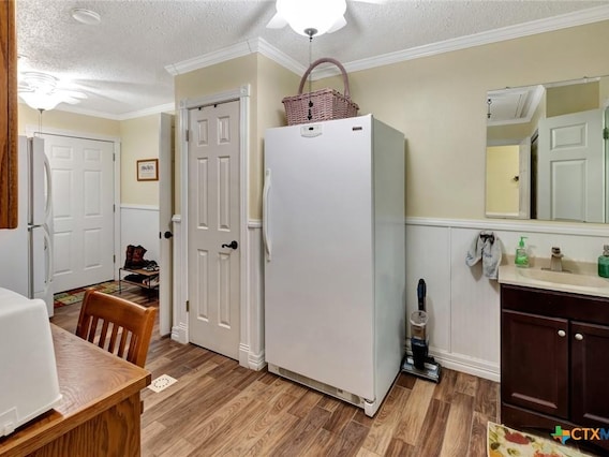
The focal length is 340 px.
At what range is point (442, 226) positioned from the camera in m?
2.49

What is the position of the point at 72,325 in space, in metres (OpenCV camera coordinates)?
(-2.24, 0.93, 3.27)

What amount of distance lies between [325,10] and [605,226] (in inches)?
78.1

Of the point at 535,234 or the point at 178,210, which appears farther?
the point at 178,210

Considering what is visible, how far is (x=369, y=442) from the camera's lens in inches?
70.6

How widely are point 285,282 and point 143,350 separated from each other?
1185 millimetres

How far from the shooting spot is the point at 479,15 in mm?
2069

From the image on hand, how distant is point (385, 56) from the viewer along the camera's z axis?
2.59m

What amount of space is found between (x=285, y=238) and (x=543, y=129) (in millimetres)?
1777

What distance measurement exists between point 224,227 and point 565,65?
2.48 metres

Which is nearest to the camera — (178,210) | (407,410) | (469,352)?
(407,410)

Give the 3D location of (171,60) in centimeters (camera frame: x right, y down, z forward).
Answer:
(-107, -135, 274)

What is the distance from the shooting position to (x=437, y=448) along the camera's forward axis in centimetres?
175

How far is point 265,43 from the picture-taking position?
2.40 m

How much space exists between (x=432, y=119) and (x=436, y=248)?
93 centimetres

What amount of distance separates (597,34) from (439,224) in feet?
4.64

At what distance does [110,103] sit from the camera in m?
4.11

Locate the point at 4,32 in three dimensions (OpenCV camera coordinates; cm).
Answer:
(-51, -33, 58)

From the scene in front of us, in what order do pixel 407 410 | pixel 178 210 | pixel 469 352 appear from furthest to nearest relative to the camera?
pixel 178 210 → pixel 469 352 → pixel 407 410

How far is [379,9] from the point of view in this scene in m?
1.97

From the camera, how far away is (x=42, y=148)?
301cm

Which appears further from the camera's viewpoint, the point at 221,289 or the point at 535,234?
the point at 221,289
